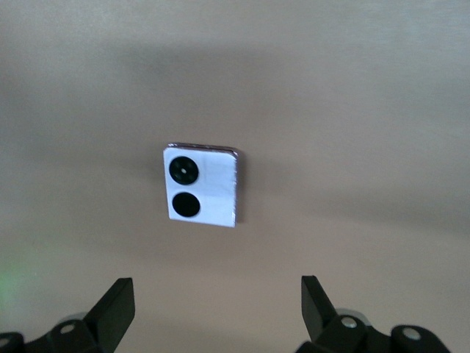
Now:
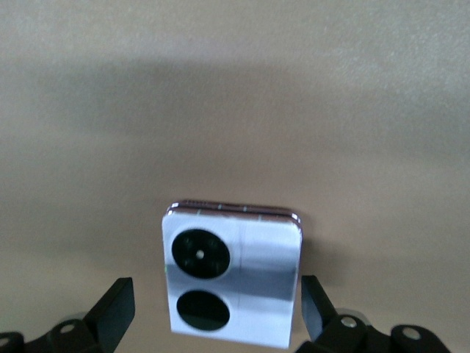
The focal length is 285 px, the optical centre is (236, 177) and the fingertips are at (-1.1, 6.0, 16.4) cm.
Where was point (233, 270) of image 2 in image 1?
[201, 179]
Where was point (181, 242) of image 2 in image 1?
[173, 164]
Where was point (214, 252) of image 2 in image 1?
[190, 169]
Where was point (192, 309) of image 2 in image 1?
[180, 204]
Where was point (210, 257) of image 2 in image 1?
[189, 172]
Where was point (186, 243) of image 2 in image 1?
[176, 164]
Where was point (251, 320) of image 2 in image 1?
[212, 209]
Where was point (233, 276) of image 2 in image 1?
[201, 183]
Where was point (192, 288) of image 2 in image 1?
[179, 191]
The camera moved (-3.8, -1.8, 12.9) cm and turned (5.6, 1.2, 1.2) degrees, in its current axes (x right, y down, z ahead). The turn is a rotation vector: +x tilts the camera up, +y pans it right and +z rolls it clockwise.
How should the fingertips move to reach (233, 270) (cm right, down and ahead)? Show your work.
Same point in image 1: (201, 179)
Lens distortion: small
Without the rotation = (201, 179) rotated by (-5.6, -1.2, -1.2) degrees = (195, 208)
Shift in y = 208 − 270 = -62 px
Pixels from centre = 208 − 177 = 31 px
Depth = (focal length × move down − pixels from centre × move ahead) ÷ shift = (285 × (-1.8) − 31 × 12.9) ÷ (-62) = (-513 − 399.9) ÷ (-62) = -912.9 ÷ (-62) = 14.7 cm
Right of the camera = (x − centre x) × depth ÷ focal length = (233 − 236) × 14.7 ÷ 285 = -0.2 cm
Down from the camera = (y − centre y) × depth ÷ focal length = (270 − 177) × 14.7 ÷ 285 = 4.8 cm
Offset = (right, down, depth) − fingertips = (-0.2, 4.8, 14.7) − (-1.1, 6.0, 16.4) = (0.9, -1.2, -1.7) cm
Between the fingers? maybe
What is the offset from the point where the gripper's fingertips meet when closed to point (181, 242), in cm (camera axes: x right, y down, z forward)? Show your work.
Same point in image 1: (173, 164)
Lens distortion: small
Without the rotation = (173, 164) rotated by (-5.6, -1.2, -1.2) degrees = (167, 193)
Shift in y = 193 − 242 = -49 px
Pixels from centre = 193 − 177 = 16 px
Depth = (focal length × move down − pixels from centre × move ahead) ÷ shift = (285 × (-1.8) − 16 × 12.9) ÷ (-49) = (-513 − 206.4) ÷ (-49) = -719.4 ÷ (-49) = 14.7 cm
Right of the camera = (x − centre x) × depth ÷ focal length = (181 − 236) × 14.7 ÷ 285 = -2.8 cm
Down from the camera = (y − centre y) × depth ÷ focal length = (242 − 177) × 14.7 ÷ 285 = 3.4 cm
Offset = (right, down, depth) − fingertips = (-2.8, 3.4, 14.7) − (-1.1, 6.0, 16.4) = (-1.7, -2.6, -1.7) cm
Between the fingers? no
